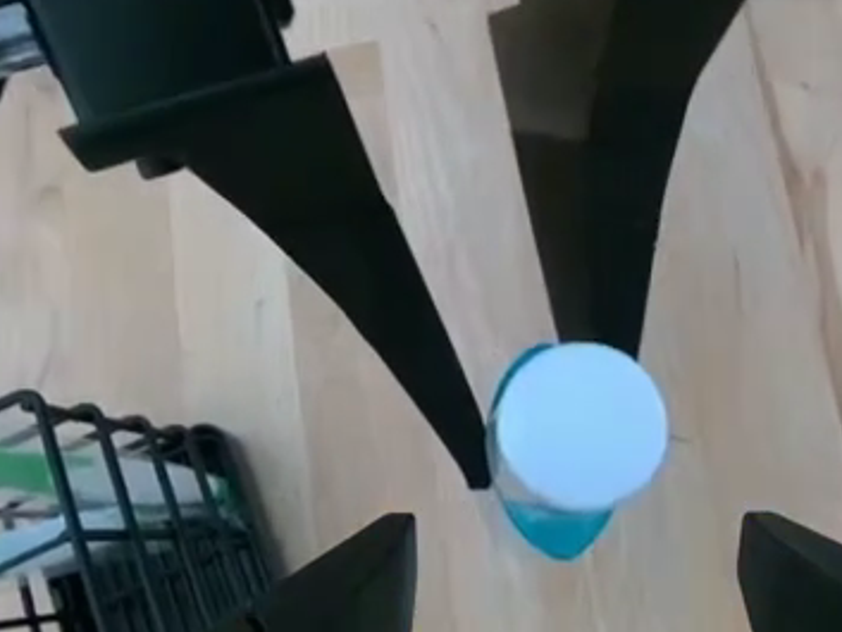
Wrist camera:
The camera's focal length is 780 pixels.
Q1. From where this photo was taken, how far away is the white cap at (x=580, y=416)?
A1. 9.9 centimetres

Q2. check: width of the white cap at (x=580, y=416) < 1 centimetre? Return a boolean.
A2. false

